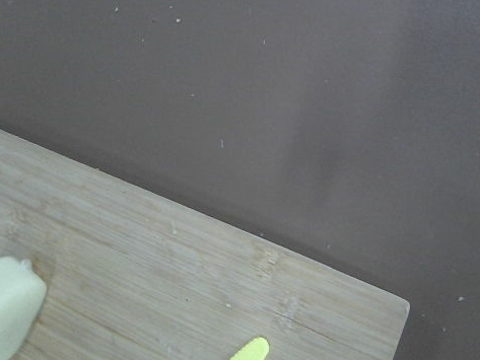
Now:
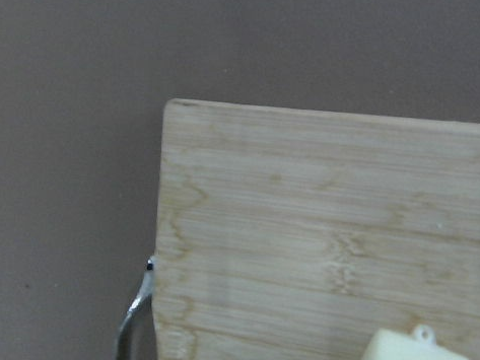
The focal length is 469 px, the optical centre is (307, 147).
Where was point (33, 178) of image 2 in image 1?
out of view
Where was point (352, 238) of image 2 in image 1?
[21, 212]
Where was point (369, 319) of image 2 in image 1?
[17, 255]
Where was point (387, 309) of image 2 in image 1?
[26, 251]
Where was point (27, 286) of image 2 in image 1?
out of view
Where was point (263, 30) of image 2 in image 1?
[31, 97]
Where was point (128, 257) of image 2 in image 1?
out of view
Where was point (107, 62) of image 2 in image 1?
out of view
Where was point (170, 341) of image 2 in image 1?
out of view
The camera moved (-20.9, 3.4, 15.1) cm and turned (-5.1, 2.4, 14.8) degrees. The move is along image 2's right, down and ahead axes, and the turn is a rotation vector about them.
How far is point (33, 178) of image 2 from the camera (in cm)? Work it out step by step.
Match in image 1: out of view, so can't triangulate
Estimated depth: about 21.0 cm
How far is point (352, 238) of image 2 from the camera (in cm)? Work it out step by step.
Match in image 1: (21, 212)
Lens distortion: small
Corrected for the turn = (21, 212) rotated by (5.1, -2.4, -14.8) degrees = (20, 245)
Parallax in x = 20 - 352 = -332 px
Pixels from centre = 20 - 307 = -287 px
Depth = (focal length * move right - pixels from centre * move ahead) / parallax = (469 * (-20.9) - (-287) * 15.1) / (-332) = (-9802.1 - (-4333.7)) / (-332) = -5468.4 / (-332) = 16.5 cm
